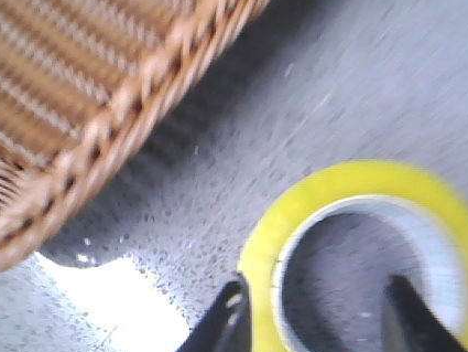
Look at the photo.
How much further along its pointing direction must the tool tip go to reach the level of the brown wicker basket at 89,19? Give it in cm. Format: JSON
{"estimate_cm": 17.3}

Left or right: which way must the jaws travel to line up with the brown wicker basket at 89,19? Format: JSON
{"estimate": "left"}

